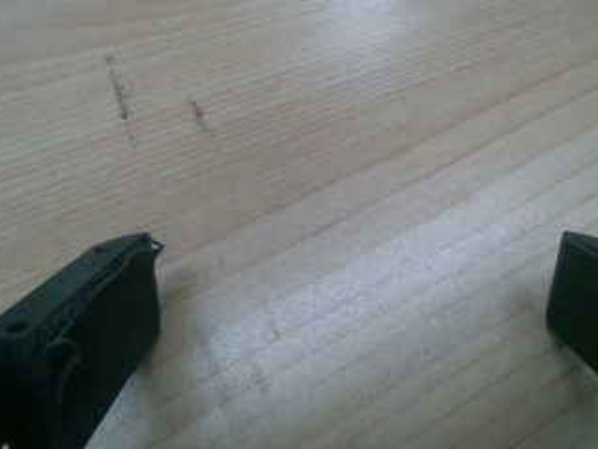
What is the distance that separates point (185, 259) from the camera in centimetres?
10.6

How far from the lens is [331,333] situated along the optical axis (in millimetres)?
96

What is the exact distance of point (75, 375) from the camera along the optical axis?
63mm

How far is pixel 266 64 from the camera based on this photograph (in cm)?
13.6

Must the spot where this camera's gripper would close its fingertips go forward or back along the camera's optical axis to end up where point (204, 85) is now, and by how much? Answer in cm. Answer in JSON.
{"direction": "forward", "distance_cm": 2.0}

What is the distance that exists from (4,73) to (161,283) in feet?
0.324

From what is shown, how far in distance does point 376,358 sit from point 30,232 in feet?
0.318

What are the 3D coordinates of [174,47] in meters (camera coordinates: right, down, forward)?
(-0.043, -0.061, 0.141)

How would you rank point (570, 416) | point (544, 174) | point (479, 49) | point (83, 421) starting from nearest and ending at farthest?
point (83, 421)
point (570, 416)
point (544, 174)
point (479, 49)

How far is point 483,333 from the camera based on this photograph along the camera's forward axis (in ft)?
0.311

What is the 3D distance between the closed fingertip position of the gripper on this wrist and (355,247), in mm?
8

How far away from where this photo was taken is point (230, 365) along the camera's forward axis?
3.69 inches

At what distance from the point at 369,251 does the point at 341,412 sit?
3.9cm

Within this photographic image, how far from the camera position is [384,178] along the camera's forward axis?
11.5cm

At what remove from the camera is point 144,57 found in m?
0.139

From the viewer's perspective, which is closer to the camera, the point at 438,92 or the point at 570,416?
the point at 570,416

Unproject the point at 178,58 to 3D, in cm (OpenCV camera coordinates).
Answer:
(-4.1, -5.6, 13.9)

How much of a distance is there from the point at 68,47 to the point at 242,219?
0.095m

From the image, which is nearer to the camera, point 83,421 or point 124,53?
point 83,421

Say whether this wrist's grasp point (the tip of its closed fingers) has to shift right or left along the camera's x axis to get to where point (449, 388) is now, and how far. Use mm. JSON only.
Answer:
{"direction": "right", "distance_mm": 21}

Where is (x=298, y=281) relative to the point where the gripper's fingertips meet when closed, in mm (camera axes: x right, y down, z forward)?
(-13, 7, -11)

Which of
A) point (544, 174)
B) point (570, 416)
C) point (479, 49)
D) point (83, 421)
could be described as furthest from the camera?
point (479, 49)

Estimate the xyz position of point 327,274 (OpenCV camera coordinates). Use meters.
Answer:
(0.007, 0.013, 0.103)

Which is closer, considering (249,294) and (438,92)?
(249,294)

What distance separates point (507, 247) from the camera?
0.104 meters

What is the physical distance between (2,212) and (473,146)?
13.6 centimetres
